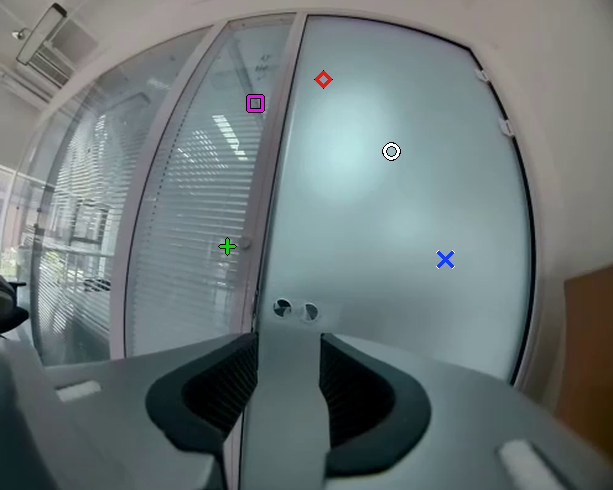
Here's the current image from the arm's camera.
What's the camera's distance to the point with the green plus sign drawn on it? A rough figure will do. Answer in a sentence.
Measured from the camera, the point with the green plus sign drawn on it is 43cm away.
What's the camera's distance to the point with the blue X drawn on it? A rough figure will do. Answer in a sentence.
The point with the blue X drawn on it is at a depth of 42cm.
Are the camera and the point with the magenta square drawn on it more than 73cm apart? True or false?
False
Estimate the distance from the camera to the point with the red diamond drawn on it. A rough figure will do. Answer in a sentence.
The estimated depth of the point with the red diamond drawn on it from the camera is 50cm.
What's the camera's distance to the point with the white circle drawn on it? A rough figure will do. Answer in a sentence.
In camera coordinates, the point with the white circle drawn on it has a depth of 46cm.
